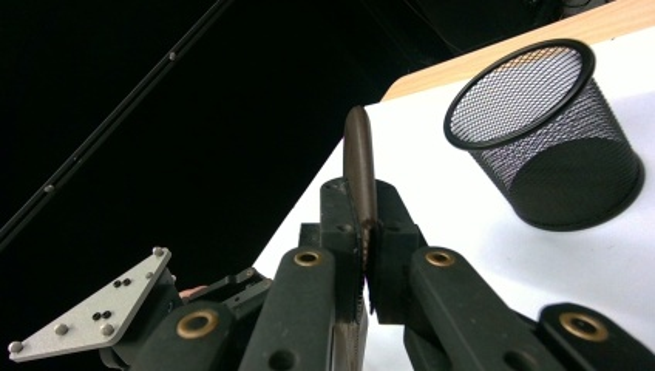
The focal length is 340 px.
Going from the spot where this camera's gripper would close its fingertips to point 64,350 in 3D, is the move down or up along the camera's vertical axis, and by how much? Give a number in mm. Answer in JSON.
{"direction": "down", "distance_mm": 80}

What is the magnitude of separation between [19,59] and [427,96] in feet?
3.60

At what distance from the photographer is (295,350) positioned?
0.161 ft

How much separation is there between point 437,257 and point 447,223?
0.848ft

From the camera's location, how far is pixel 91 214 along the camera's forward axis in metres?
1.02

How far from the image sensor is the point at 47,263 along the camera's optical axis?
38.43 inches

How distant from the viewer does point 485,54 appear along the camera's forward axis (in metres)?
0.49

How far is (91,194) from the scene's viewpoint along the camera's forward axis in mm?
1018

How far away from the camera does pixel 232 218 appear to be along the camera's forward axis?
1.26m

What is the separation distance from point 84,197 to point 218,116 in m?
0.49

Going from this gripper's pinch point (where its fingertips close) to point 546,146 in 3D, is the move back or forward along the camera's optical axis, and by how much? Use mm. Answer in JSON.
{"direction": "forward", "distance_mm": 73}

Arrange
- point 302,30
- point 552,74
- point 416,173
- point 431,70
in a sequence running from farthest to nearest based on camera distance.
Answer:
point 302,30, point 431,70, point 416,173, point 552,74

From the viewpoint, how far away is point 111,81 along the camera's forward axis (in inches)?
40.32

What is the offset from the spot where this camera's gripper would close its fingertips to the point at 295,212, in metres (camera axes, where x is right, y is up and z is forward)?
(-0.062, -0.041, 0.467)

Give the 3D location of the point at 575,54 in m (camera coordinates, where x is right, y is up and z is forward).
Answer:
(0.143, 0.075, 0.192)

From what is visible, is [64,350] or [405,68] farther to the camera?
[405,68]

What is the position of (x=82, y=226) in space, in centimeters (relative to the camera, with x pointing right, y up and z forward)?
(-74.2, -12.6, 101.3)

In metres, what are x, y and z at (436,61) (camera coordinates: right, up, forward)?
(0.506, 0.572, 1.547)

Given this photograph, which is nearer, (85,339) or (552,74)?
(85,339)

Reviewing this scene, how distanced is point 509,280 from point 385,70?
1486 millimetres

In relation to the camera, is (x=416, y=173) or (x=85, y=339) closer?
(x=85, y=339)

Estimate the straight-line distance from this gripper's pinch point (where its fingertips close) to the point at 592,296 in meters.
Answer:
0.18

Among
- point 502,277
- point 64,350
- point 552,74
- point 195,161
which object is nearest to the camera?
point 64,350

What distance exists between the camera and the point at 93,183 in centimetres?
101.9

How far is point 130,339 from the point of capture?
0.629 ft

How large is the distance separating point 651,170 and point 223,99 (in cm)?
119.0

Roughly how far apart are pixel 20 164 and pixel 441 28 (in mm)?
1611
